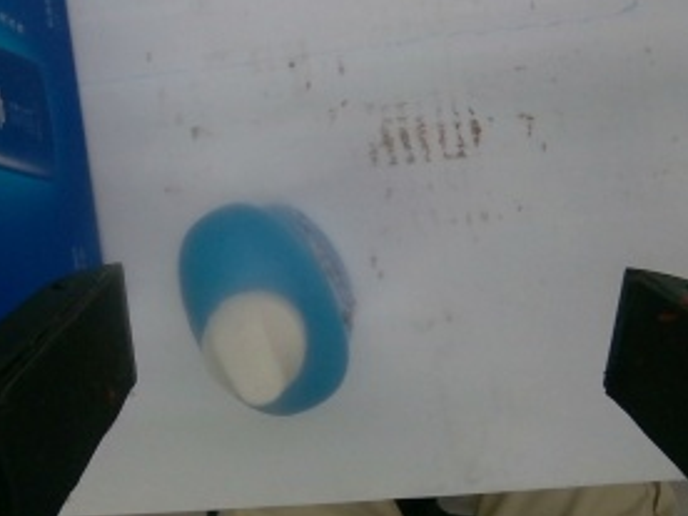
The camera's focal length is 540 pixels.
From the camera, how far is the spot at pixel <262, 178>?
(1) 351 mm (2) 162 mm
1
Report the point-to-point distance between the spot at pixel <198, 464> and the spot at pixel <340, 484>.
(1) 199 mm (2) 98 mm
2
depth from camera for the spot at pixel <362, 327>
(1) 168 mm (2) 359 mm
2
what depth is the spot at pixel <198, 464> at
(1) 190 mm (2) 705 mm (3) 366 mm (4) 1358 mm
3
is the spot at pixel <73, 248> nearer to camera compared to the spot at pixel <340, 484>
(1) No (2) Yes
2
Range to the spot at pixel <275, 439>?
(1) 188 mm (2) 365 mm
2
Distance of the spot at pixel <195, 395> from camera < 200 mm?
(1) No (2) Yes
1
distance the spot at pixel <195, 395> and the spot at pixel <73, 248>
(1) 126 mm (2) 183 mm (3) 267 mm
1
